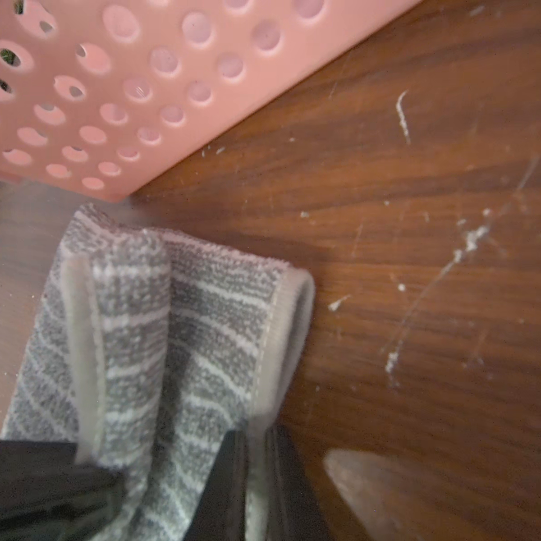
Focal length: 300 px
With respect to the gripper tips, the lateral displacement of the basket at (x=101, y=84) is 4.7 centimeters left.
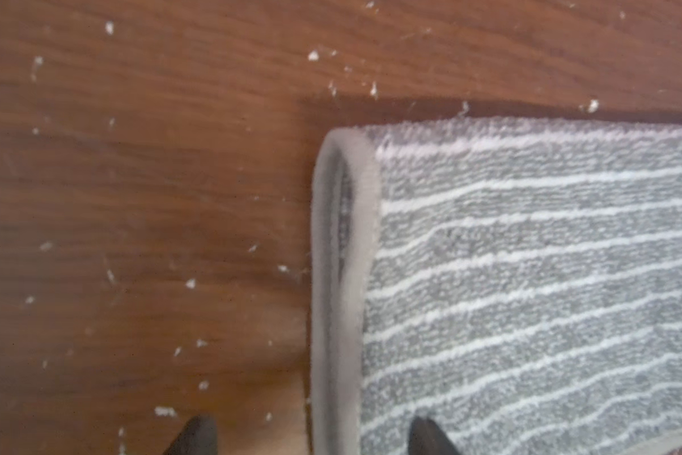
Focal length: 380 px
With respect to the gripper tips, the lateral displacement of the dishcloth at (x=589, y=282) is 11.0 centimeters right.
